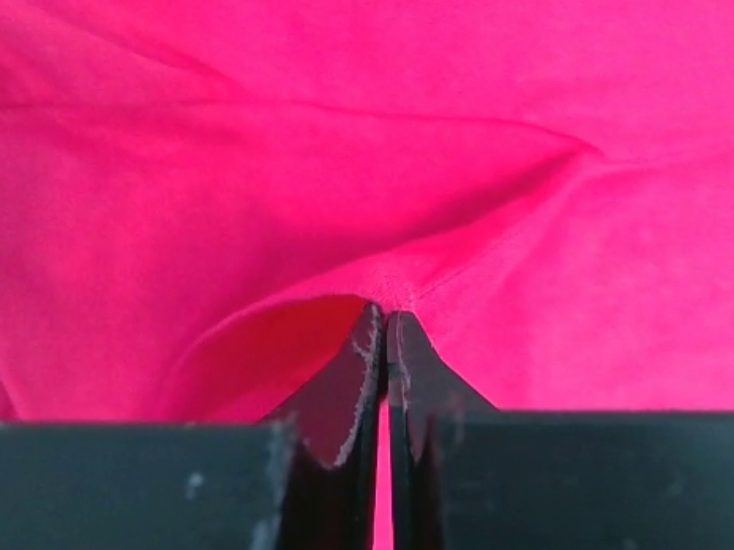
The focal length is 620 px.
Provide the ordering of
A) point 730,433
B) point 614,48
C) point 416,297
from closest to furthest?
point 730,433 → point 416,297 → point 614,48

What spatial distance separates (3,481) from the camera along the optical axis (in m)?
0.03

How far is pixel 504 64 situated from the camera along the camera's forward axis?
8.31 inches

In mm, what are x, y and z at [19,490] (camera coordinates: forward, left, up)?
(33, 18, -11)

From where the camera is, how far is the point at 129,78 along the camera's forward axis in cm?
17.3

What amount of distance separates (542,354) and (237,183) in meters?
0.12

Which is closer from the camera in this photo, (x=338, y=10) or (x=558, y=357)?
(x=338, y=10)

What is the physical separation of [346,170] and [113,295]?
0.257ft

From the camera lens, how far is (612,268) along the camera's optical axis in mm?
229

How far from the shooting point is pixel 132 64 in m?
0.17

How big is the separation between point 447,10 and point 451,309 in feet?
0.33

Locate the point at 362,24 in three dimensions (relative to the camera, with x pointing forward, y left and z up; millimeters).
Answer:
(196, 1, 80)

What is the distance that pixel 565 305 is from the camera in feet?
0.74

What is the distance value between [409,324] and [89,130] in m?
0.11

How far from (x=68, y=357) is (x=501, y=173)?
14.6 cm

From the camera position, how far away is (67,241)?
0.18m

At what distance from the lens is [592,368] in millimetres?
231

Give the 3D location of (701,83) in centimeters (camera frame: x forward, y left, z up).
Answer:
(23.3, -13.2, 7.5)

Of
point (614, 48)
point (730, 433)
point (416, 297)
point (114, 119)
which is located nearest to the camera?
point (730, 433)

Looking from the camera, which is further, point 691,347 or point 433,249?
point 691,347

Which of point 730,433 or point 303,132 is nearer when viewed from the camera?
point 730,433

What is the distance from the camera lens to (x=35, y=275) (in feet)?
0.57
